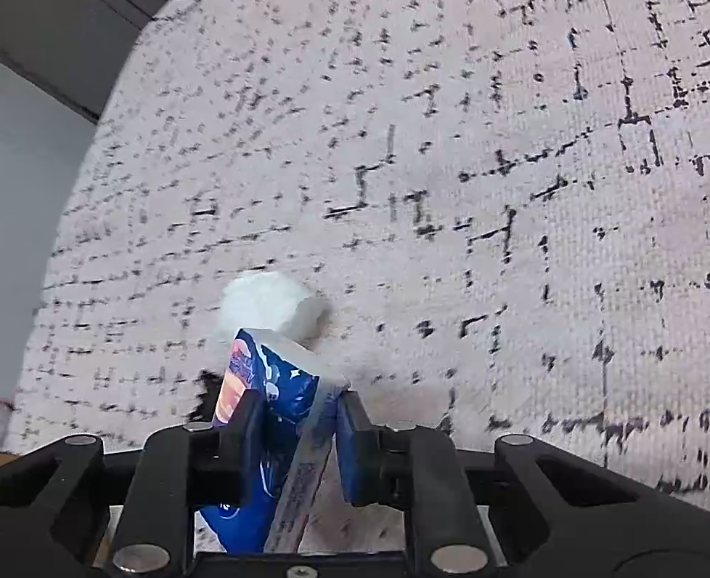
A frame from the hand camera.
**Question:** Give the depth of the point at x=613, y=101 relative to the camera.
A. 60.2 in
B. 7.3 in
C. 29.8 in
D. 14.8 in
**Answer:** B

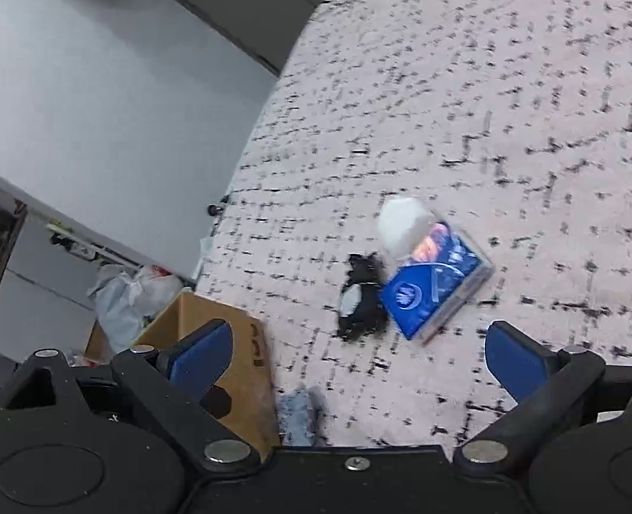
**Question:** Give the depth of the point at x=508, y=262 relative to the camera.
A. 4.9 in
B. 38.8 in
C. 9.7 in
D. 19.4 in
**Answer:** C

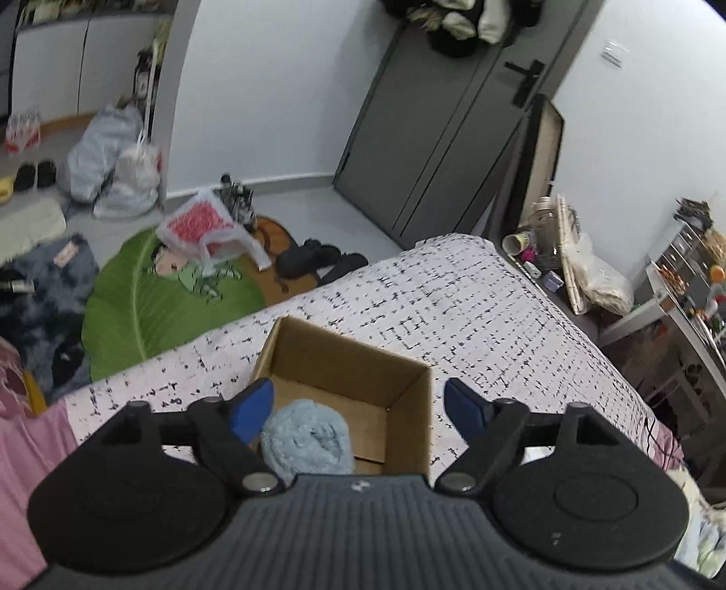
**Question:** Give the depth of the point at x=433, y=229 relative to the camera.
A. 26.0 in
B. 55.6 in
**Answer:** B

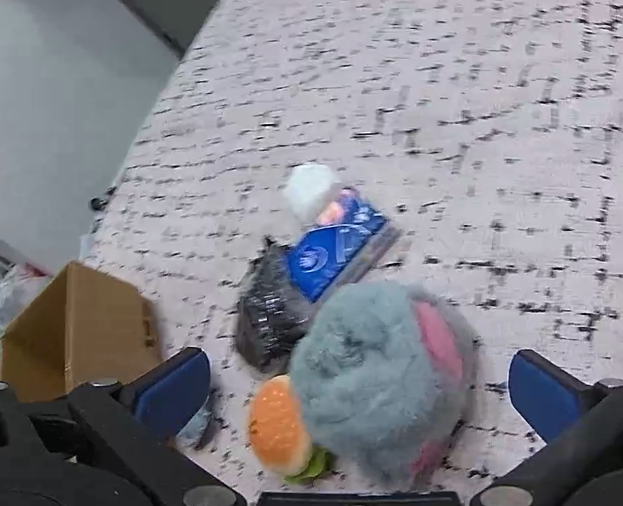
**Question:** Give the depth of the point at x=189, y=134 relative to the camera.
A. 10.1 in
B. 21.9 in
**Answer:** B

